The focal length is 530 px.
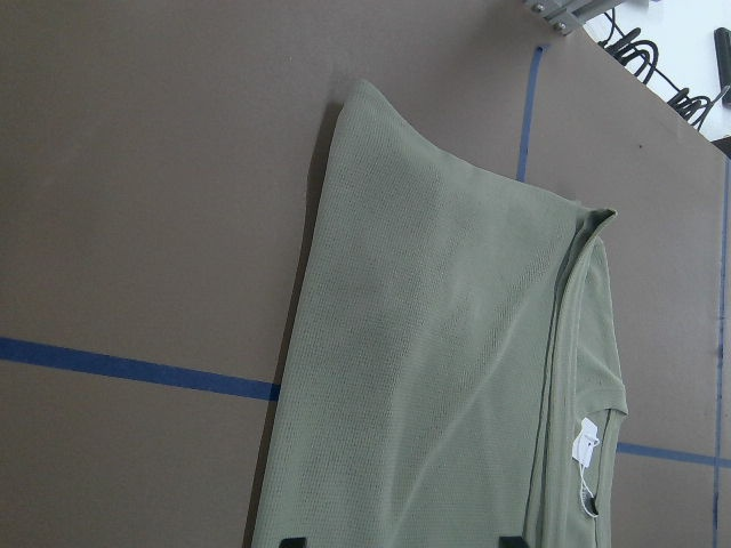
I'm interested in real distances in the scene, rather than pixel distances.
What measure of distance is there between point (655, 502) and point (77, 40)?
0.63 m

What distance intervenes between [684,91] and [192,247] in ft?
2.49

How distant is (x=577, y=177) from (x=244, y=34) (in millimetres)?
339

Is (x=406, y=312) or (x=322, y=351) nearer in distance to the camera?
(x=322, y=351)

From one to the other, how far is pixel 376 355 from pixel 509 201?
19.0 centimetres

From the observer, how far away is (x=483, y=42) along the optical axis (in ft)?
1.47

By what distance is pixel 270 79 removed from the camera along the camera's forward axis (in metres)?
0.33

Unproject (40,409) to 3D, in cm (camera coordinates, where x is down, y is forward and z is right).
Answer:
(6.1, 24.6, -15.1)

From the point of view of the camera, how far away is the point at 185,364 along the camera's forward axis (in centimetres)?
28.5

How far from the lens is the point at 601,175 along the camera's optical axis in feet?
1.75

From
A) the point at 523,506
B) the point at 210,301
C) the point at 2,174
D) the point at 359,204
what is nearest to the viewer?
the point at 2,174

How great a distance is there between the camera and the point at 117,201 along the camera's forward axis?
0.894 ft

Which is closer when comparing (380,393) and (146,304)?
(146,304)

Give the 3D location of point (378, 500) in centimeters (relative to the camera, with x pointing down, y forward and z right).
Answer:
(14.6, 34.7, 0.8)

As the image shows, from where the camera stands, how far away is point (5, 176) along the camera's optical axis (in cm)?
24.6

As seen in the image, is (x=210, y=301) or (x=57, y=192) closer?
(x=57, y=192)

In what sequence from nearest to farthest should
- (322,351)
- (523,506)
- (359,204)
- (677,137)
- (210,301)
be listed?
1. (210,301)
2. (322,351)
3. (359,204)
4. (523,506)
5. (677,137)

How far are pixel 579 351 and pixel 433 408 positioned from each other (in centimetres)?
18.5

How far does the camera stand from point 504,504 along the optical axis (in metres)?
0.41

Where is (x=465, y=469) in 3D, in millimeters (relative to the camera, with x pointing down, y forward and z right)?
(142, 392, 73)

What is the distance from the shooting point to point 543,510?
438 mm

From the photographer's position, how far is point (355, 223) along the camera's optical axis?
1.170 feet

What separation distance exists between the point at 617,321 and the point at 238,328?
395 millimetres
